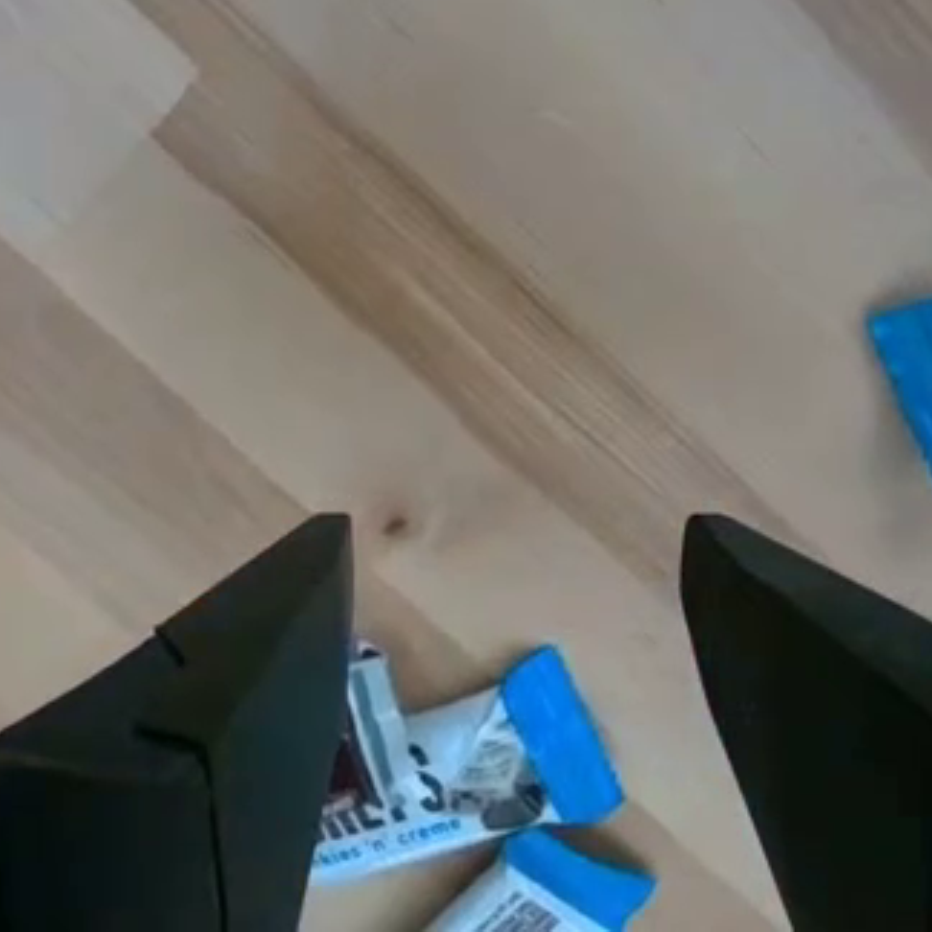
- Am I, at my fingertips, closer than 20 centimeters to the blue-and-white packet @ (x=467, y=755)?
- yes
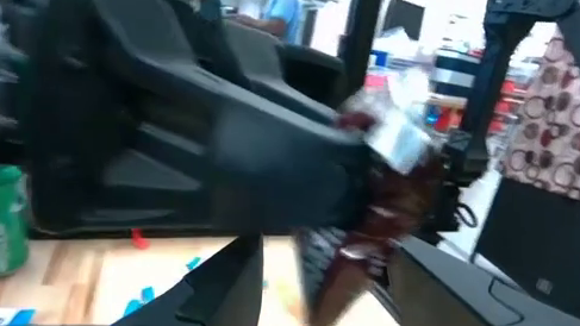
- Am I, at my fingertips, closer than 6 centimeters to the dark brown foil-wrapped mini bar @ (x=376, y=219)?
- yes
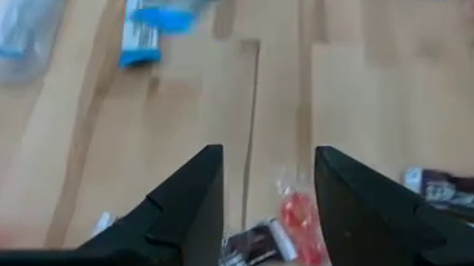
- Am I, at my fingertips, closer than 10 centimeters to the dark mini bar @ (x=252, y=240)?
- no
